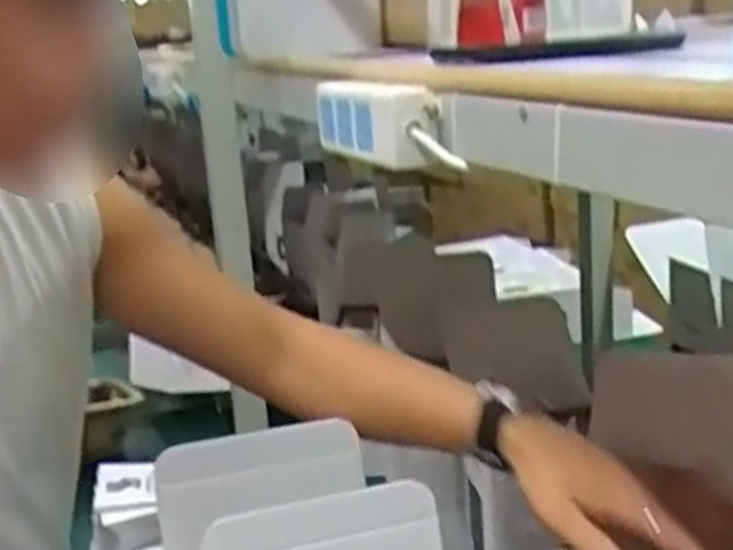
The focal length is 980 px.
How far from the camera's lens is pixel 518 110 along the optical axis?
508 mm

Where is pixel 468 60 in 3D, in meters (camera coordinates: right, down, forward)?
(0.062, -0.131, 0.598)

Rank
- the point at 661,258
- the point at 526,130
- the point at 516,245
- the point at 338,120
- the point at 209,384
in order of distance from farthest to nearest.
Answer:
the point at 516,245 → the point at 209,384 → the point at 661,258 → the point at 338,120 → the point at 526,130

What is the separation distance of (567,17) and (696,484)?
0.417 m

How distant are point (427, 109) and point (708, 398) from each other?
0.462m

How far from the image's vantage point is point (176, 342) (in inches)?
35.08

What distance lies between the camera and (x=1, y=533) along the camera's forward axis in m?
0.702

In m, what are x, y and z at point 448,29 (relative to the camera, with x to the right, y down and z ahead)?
(0.069, -0.205, 0.816)

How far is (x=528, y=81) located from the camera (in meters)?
0.506

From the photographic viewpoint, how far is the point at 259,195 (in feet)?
8.210

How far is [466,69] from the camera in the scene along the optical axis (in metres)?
0.590

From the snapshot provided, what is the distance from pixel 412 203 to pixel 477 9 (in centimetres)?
218.4

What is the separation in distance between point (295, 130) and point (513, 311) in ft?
4.702

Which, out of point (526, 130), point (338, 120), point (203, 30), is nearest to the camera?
point (526, 130)

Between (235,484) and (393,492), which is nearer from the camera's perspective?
(393,492)

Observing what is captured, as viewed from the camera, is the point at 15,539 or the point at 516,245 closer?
the point at 15,539

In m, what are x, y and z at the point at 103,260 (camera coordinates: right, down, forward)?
(-0.203, -0.011, 0.764)

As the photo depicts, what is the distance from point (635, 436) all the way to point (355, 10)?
1.809 feet

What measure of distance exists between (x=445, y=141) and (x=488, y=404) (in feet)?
0.684

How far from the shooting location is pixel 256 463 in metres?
0.693

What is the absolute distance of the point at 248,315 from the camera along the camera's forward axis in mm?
873

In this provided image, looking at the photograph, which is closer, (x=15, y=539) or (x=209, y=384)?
(x=15, y=539)

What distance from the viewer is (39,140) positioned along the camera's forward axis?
607mm
